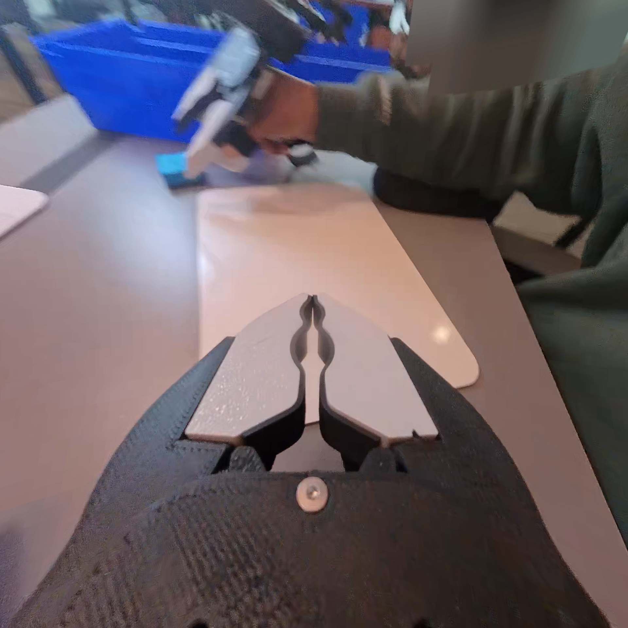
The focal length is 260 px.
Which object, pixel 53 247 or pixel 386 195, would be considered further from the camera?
pixel 386 195

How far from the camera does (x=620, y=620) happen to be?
144 mm

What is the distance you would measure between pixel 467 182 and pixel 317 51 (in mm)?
603

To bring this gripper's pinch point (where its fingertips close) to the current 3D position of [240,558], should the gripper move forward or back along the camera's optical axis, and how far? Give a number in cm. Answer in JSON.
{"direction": "back", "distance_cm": 10.2}

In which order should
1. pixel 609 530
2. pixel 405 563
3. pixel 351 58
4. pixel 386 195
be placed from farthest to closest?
pixel 351 58
pixel 386 195
pixel 609 530
pixel 405 563

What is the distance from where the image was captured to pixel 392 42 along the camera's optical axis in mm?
1425

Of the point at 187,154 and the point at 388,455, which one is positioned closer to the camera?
the point at 388,455

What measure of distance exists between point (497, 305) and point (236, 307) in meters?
0.265

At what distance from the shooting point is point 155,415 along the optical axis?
0.224ft

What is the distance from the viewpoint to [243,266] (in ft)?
0.914

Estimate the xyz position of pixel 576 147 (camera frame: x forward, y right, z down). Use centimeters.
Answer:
(28.6, 28.5, -18.1)

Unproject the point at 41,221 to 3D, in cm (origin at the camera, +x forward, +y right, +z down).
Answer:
(29.7, -30.7, -10.4)

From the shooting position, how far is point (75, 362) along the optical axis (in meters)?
0.205

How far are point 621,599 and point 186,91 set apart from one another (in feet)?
2.060

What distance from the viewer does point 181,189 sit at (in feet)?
1.159

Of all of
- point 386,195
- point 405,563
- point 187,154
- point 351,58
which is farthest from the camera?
point 351,58

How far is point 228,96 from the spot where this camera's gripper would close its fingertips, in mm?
265

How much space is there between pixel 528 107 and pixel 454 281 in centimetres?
20.3

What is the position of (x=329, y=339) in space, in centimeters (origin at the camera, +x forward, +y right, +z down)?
(9.6, 0.6, 0.9)

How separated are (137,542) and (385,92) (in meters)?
0.393

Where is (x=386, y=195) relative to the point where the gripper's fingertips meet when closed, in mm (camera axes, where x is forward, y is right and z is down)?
(221, 101, -155)

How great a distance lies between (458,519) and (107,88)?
59.1cm

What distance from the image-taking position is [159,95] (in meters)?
0.379

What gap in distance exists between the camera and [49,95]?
2397mm

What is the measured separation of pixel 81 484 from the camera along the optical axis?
0.161 metres

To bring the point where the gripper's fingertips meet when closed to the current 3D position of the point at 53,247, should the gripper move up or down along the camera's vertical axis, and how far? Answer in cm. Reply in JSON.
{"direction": "up", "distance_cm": 6.1}
